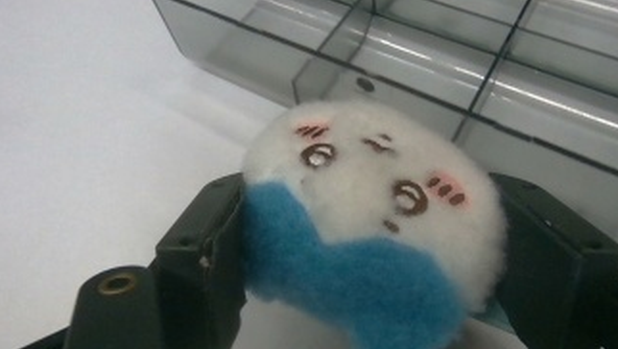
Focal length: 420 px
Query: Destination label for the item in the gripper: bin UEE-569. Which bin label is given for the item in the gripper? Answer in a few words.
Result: Bin UEE-569
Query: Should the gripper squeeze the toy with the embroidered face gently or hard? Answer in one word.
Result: Gently
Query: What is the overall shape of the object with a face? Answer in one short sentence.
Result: It has a rounded, slightly oval shape.
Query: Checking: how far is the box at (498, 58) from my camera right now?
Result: roughly 15.8 cm
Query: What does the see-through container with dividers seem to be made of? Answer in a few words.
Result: Clear, smoky plastic
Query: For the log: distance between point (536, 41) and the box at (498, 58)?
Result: roughly 1.4 cm
